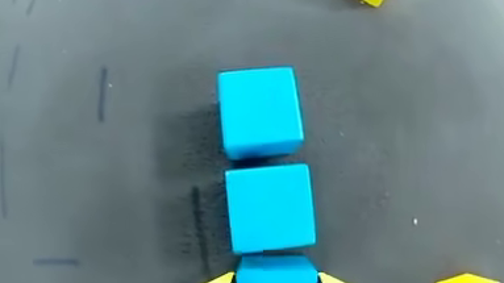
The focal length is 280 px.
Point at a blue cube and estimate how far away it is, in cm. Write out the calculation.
Location: (258, 99)
Opposite edges: (221, 116), (298, 108)
Apparent span = √((298 - 221)² + (116 - 108)²) = 77 px
Real span ≈ 2.9 cm
Distance = focal length · real span / apparent span = 280 · 2.9 / 77 = 10.5 cm
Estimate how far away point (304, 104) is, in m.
0.134
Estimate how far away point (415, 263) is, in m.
0.133
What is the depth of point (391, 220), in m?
0.134
